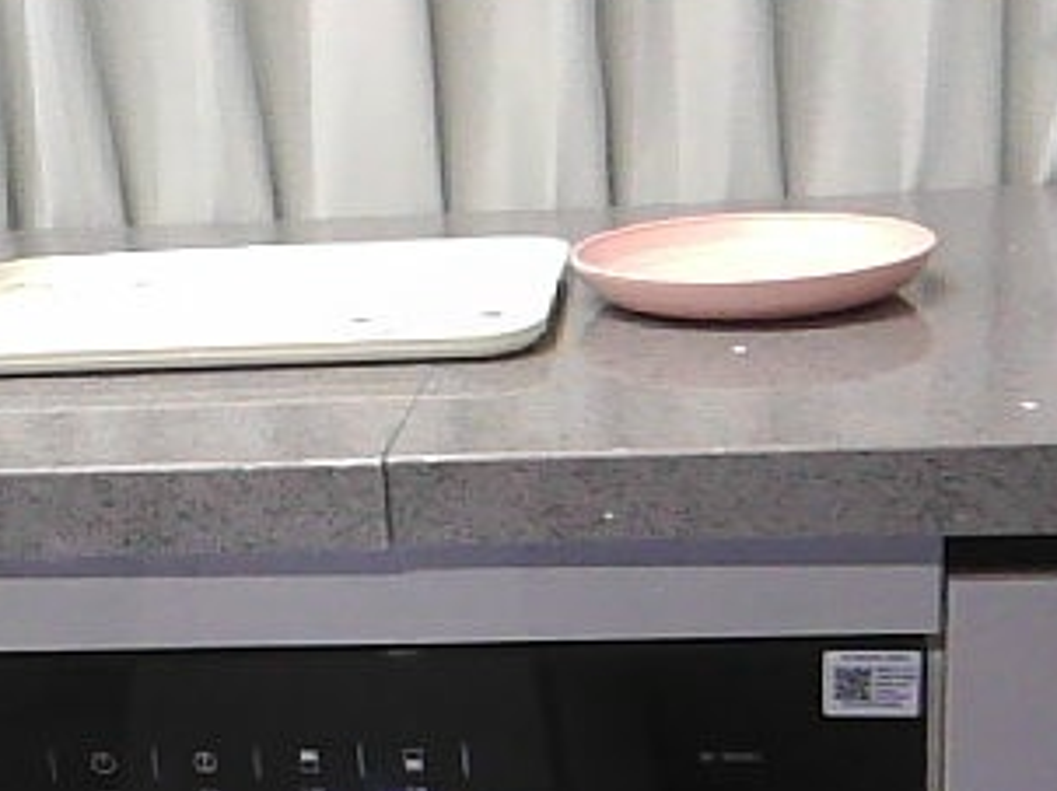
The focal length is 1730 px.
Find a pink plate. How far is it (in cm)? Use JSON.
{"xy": [740, 250], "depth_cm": 103.6}
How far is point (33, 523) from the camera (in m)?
0.741
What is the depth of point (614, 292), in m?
0.925
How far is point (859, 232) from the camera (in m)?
1.009
